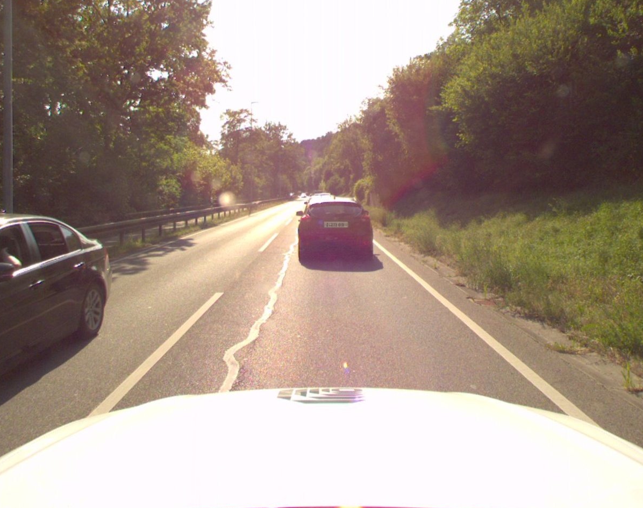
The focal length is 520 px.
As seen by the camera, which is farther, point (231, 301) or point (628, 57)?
point (628, 57)

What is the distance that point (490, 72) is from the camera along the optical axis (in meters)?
15.8

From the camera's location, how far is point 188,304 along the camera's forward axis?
7452mm

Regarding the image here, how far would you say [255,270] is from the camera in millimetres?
10588

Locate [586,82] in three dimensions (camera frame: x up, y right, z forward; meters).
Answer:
(4.39, 6.86, 13.23)

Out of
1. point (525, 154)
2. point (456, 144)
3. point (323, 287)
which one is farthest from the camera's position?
point (456, 144)

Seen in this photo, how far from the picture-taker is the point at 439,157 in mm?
24203

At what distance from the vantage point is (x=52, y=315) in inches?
198

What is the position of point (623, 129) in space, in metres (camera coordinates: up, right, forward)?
(3.06, 7.50, 12.83)

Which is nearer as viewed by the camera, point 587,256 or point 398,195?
point 587,256

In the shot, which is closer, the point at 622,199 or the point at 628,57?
the point at 622,199

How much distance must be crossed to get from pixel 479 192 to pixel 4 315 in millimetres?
19253

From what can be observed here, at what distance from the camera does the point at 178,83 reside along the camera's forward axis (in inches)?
989

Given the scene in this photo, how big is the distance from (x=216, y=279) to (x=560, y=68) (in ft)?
35.4

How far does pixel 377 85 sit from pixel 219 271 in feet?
61.8

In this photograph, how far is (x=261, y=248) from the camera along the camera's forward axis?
14.9 m

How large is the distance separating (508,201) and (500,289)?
10070mm

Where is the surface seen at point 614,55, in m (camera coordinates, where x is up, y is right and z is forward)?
(4.63, 6.92, 11.97)

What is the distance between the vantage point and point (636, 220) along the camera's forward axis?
363 inches

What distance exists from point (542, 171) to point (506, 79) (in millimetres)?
3161

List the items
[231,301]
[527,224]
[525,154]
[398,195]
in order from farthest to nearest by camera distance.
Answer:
[398,195], [525,154], [527,224], [231,301]

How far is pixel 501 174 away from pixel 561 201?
576 centimetres

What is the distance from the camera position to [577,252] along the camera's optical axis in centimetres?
915
